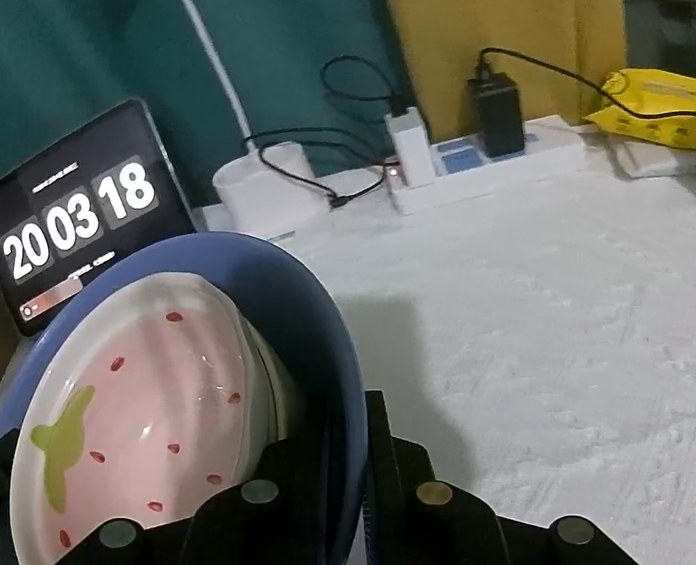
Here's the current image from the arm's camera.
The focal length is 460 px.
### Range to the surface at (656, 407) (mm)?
213 mm

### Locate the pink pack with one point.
I don't see any pink pack in this image.

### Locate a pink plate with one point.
(153, 391)

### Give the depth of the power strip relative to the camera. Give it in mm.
383 mm

